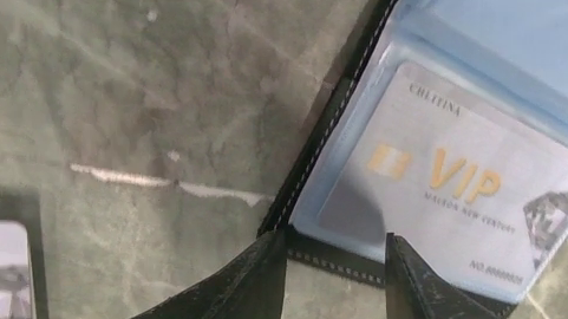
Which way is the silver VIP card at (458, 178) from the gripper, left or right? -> right
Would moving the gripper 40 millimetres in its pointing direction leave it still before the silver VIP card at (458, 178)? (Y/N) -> N
